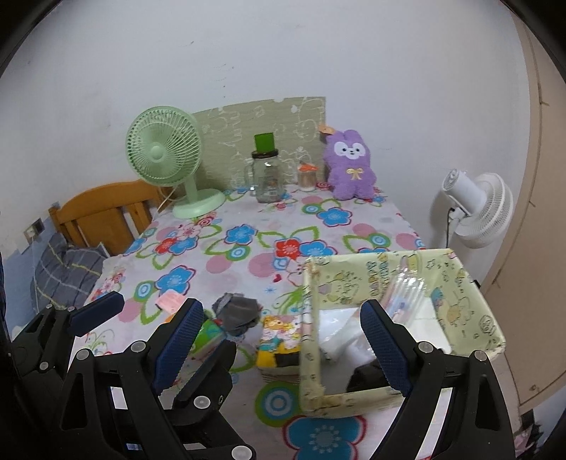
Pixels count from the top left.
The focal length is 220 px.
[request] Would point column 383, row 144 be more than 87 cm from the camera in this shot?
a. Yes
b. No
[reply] b
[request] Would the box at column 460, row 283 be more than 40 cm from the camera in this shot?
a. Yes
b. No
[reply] b
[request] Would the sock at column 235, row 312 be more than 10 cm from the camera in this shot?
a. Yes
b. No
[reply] a
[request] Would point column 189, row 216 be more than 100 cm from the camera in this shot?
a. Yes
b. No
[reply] b
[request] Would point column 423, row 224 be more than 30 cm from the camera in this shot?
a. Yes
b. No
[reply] a
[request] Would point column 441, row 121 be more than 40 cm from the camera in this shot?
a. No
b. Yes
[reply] b
